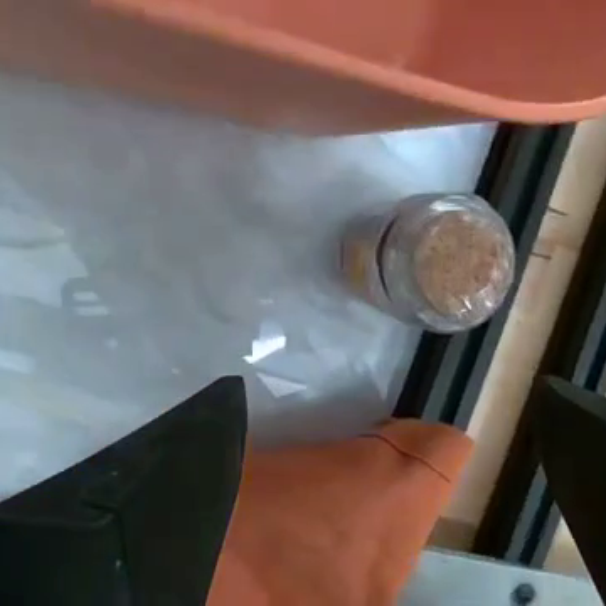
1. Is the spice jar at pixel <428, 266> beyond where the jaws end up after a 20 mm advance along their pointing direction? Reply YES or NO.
YES
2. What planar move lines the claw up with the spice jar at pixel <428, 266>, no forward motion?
Right 12 mm, then up 13 mm
